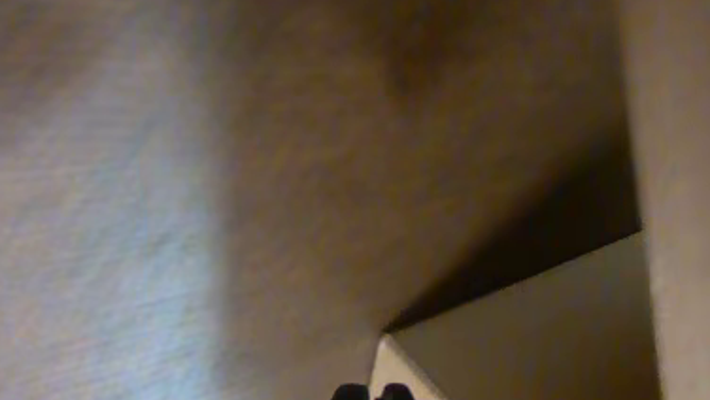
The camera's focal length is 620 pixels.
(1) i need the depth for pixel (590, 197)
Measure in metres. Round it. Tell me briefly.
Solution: It's about 0.20 metres away.
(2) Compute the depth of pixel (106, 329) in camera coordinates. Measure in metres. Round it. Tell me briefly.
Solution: The depth is 0.12 metres.
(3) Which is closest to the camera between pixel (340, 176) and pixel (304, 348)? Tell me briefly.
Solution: Pixel (340, 176) is closer.
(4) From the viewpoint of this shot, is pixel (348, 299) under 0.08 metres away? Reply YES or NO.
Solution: NO
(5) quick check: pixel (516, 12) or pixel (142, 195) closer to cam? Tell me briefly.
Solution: Pretty sure it's pixel (142, 195).
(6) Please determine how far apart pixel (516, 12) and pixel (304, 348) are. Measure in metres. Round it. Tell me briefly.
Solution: Around 0.10 metres, point to point.
